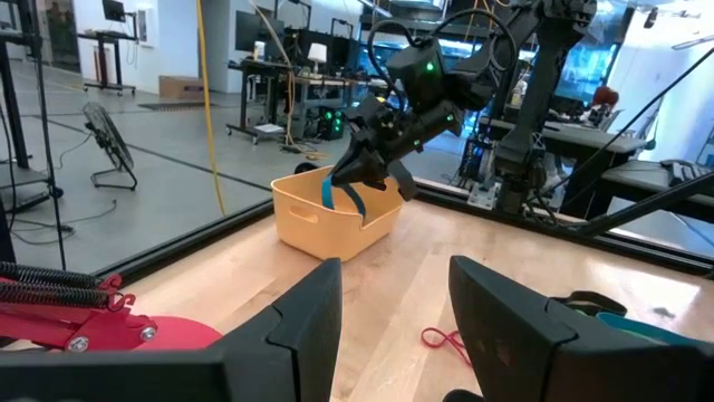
The range offset of the surface at (69, 118) beyond the surface at (234, 219) is 3291 millimeters.
Looking through the camera, the surface at (389, 337) is about 349 millimeters away.
Looking at the surface at (541, 124) and the surface at (334, 85), the camera sits closer to the surface at (541, 124).
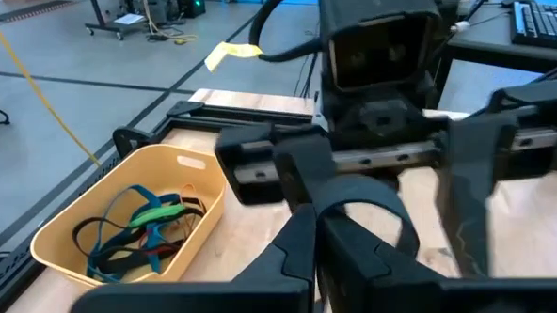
The range offset of the surface at (54, 82) beyond the surface at (7, 297) is 2503 millimeters.
Looking through the camera, the surface at (304, 263) is about 64 millimeters away.
Looking at the surface at (13, 15) and the surface at (23, 191), the camera sits closer to the surface at (23, 191).
